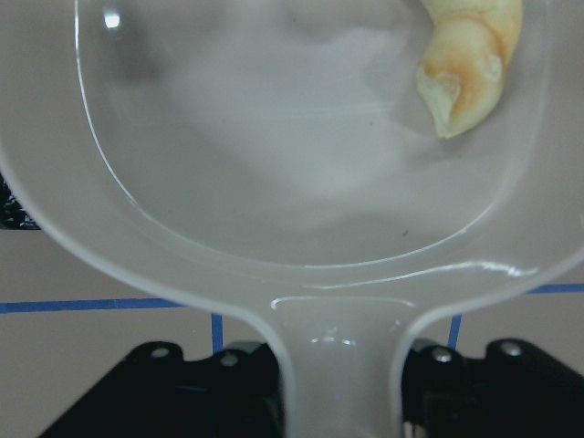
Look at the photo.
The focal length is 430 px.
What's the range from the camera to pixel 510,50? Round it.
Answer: 17 cm
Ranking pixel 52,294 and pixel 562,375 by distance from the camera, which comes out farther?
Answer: Pixel 52,294
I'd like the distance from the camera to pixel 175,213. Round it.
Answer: 19 cm
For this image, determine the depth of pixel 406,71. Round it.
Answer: 20 cm
